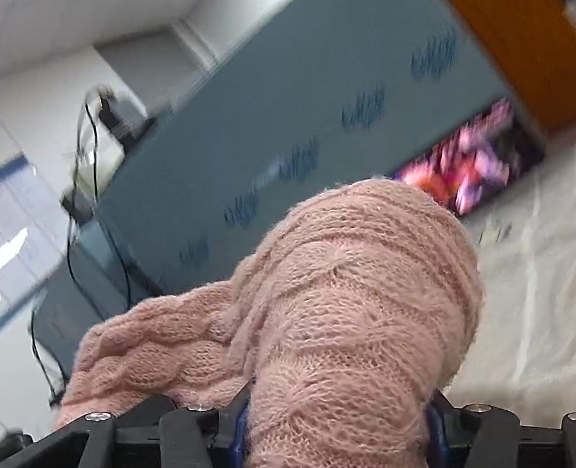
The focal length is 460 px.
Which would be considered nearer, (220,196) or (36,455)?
(36,455)

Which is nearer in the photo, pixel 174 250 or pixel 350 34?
pixel 350 34

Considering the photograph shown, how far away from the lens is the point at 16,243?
234.6cm

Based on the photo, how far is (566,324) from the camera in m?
0.187

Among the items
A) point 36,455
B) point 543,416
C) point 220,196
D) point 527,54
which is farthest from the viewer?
point 220,196

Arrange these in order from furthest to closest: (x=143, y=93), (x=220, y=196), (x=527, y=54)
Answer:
(x=143, y=93) > (x=220, y=196) > (x=527, y=54)

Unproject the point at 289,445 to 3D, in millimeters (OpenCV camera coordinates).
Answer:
(0, 44, 91)

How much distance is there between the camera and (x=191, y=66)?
4.210 metres

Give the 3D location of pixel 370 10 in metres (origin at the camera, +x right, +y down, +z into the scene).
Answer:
(0.074, -0.216, 0.410)

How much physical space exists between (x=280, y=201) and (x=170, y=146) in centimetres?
14.3

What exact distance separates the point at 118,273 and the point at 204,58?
13.327 feet

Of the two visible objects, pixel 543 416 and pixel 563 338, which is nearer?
pixel 543 416

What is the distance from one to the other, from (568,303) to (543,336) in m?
0.022

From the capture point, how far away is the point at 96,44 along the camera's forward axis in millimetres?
3457

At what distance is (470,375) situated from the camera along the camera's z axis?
0.713 ft

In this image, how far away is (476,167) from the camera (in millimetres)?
418

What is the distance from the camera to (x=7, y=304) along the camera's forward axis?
2160mm

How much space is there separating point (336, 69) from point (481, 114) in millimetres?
148

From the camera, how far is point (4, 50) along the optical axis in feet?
8.161

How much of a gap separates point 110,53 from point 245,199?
366.2cm

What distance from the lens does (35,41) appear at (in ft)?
8.882

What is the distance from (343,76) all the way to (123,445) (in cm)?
41.8

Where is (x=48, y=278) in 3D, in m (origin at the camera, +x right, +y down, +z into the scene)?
(-1.360, 0.220, 2.388)
